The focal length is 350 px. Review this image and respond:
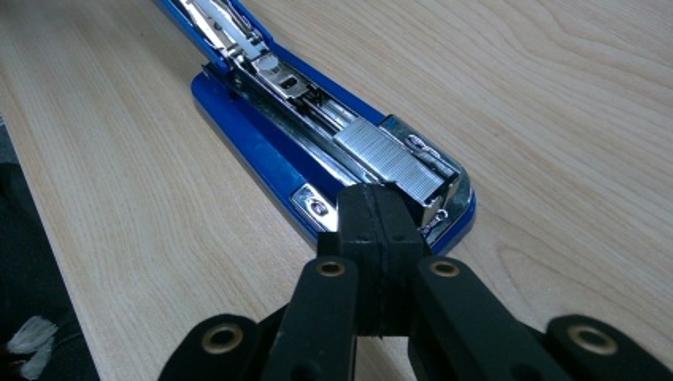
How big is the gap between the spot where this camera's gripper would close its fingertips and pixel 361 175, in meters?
0.017

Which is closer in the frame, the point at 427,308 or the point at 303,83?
the point at 427,308

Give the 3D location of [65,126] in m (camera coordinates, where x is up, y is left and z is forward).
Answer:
(0.031, 0.133, 0.168)

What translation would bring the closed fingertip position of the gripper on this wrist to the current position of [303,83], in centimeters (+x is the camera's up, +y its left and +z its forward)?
(4.6, 2.1, 1.6)

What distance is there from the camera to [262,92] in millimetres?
133

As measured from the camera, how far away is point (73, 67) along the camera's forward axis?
0.188m

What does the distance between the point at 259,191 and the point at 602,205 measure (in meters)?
0.133

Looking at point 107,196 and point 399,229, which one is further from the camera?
point 107,196

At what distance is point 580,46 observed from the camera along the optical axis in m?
0.169

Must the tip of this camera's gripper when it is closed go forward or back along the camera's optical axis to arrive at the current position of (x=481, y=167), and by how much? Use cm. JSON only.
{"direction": "forward", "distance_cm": 2.8}

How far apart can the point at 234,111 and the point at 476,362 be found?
0.133 meters

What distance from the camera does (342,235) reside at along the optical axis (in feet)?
0.255

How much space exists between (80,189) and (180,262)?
0.063 metres

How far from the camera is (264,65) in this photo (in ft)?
0.437

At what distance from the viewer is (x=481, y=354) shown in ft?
0.157

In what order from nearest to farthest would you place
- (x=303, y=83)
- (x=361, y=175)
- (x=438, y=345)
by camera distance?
(x=438, y=345) → (x=361, y=175) → (x=303, y=83)

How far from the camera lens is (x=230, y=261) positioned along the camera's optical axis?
129mm

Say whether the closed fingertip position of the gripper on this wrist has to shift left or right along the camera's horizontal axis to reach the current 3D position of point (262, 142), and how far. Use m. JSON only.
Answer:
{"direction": "left", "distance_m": 0.039}

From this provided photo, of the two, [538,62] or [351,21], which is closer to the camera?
[538,62]

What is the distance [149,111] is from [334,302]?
0.502ft

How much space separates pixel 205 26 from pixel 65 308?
17.5 centimetres

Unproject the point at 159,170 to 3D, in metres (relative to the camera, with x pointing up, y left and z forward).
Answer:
(0.009, 0.078, 0.152)

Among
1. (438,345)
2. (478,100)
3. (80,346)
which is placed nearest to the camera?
(438,345)

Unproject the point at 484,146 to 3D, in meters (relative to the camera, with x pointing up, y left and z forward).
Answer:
(0.018, -0.063, 0.145)

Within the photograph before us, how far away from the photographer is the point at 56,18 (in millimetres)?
211

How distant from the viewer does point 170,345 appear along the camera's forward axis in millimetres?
116

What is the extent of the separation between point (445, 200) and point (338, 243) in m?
0.040
